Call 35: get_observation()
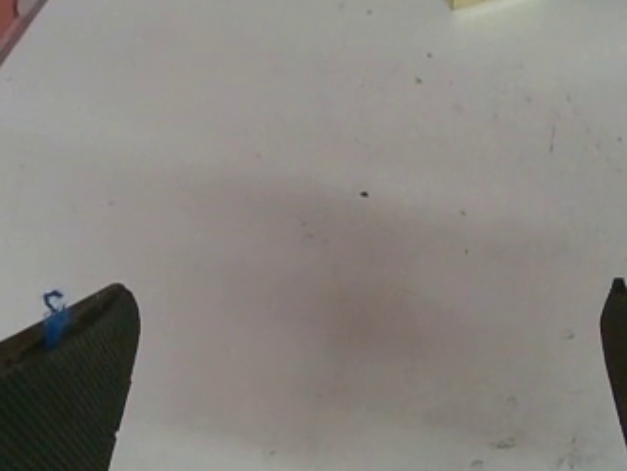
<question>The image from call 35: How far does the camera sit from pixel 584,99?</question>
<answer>12.7 inches</answer>
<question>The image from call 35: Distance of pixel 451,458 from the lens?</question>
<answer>9.8 inches</answer>
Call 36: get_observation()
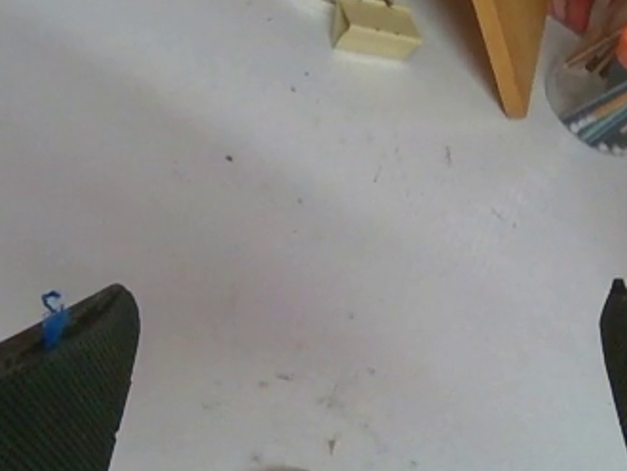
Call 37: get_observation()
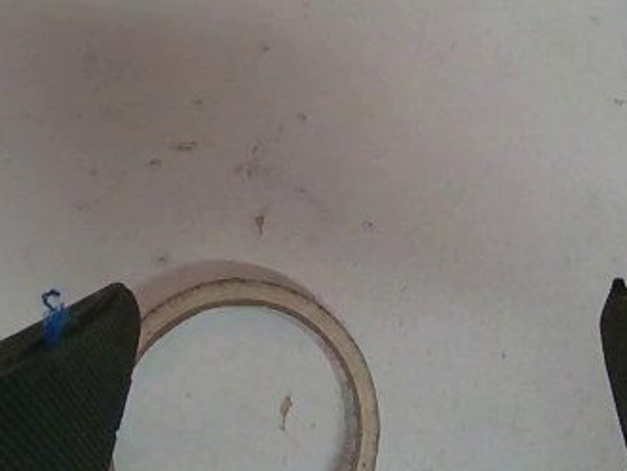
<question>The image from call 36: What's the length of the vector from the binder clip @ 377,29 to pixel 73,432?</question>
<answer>14.5 inches</answer>
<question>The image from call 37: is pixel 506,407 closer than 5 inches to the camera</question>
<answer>No</answer>
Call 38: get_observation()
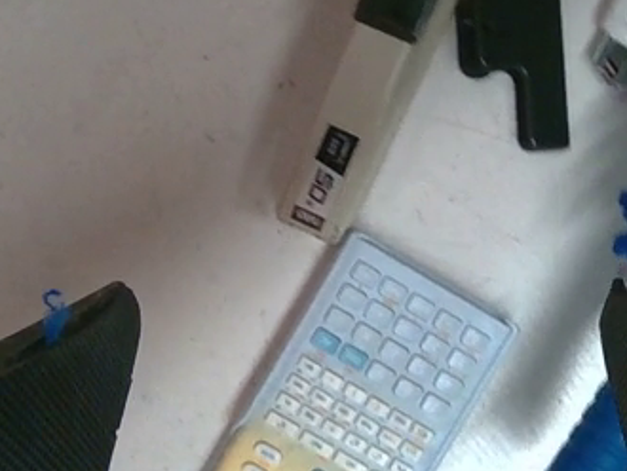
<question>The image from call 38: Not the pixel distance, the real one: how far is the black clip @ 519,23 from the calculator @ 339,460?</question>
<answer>7.6 inches</answer>
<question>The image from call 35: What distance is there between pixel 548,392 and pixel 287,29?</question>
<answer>8.5 inches</answer>
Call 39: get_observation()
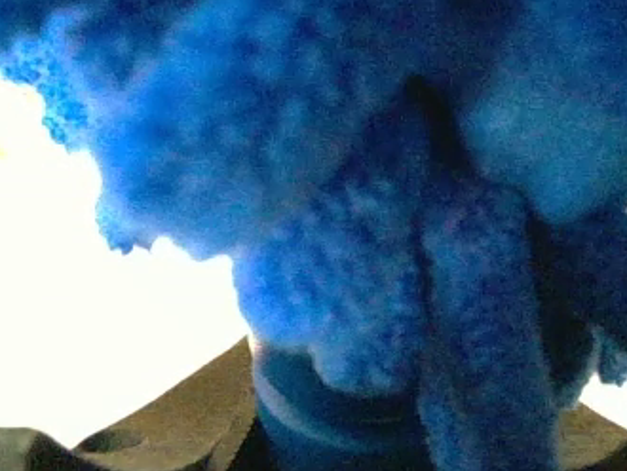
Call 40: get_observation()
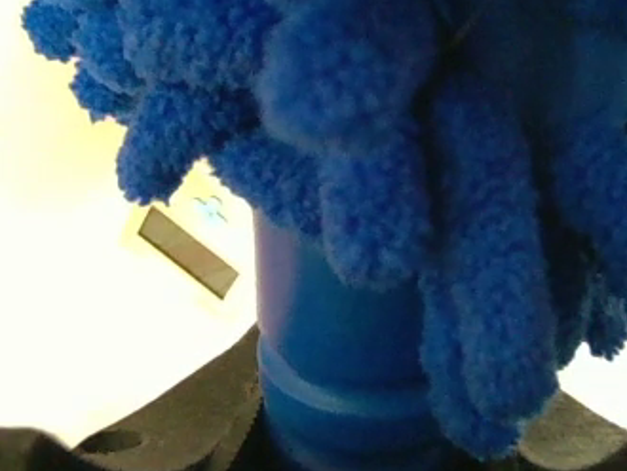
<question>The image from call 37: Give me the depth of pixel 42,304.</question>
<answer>9.0 inches</answer>
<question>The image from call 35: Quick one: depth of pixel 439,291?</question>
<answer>11.1 inches</answer>
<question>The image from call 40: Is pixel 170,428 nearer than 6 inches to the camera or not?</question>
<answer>Yes</answer>
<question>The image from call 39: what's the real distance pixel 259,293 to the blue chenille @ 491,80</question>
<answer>1.0 inches</answer>
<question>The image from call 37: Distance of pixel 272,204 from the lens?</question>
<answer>10.1 inches</answer>
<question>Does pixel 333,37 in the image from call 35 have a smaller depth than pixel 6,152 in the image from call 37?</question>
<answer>No</answer>
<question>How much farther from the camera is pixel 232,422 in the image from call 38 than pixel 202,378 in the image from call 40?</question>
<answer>9.1 inches</answer>
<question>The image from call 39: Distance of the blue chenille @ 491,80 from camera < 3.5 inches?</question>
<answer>Yes</answer>
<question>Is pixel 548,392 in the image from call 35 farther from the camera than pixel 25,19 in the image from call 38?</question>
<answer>No</answer>
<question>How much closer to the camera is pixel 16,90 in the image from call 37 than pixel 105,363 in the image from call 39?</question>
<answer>6.3 inches</answer>
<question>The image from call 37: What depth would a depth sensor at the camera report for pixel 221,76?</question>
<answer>10.2 inches</answer>
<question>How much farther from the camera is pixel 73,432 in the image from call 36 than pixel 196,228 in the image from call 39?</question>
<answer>2.7 inches</answer>
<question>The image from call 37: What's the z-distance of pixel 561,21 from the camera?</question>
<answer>12.3 inches</answer>
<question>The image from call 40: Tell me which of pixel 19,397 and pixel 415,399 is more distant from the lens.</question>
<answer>Pixel 19,397</answer>
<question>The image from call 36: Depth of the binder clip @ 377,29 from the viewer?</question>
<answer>17.5 inches</answer>
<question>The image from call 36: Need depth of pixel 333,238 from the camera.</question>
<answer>15.0 inches</answer>
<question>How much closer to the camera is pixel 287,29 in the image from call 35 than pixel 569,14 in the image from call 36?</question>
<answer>9.6 inches</answer>
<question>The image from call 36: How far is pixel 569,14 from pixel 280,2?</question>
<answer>11.4 inches</answer>
